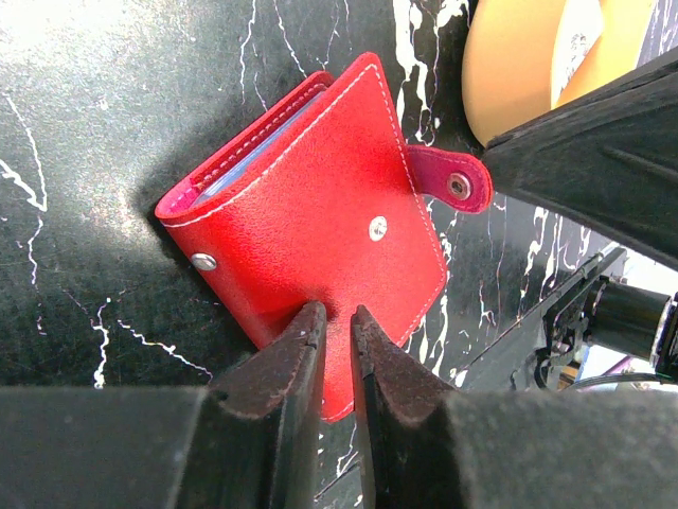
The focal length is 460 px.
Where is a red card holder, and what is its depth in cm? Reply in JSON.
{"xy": [315, 232], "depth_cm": 13.5}
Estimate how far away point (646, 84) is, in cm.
11.9
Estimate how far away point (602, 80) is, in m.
0.243
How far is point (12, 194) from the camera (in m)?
0.094
